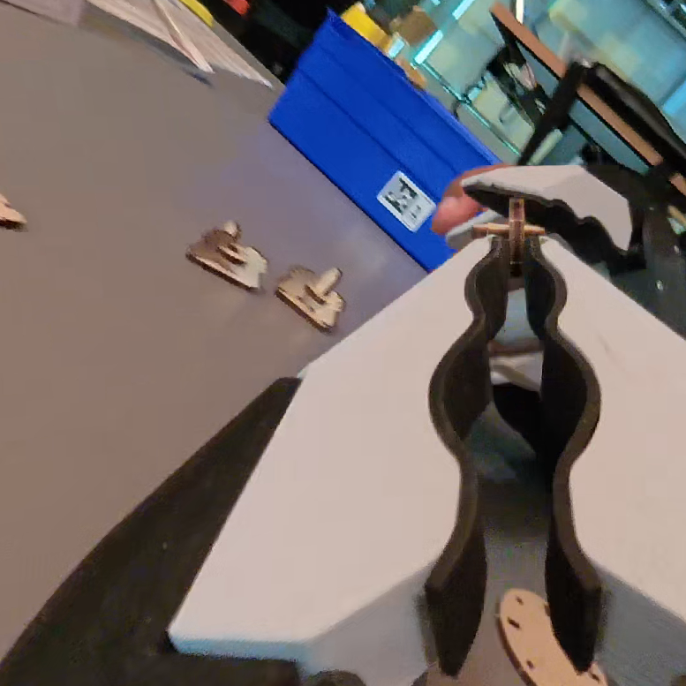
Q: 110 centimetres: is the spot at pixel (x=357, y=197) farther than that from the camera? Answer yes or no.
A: no
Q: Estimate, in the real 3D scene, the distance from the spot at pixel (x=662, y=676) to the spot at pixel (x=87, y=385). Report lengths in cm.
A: 18.0
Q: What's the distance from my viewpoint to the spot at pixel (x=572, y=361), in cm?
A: 9.6
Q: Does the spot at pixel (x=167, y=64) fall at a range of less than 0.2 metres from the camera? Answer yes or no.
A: no
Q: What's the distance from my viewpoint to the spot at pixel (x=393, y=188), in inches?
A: 22.9
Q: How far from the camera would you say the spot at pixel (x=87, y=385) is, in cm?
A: 21.6
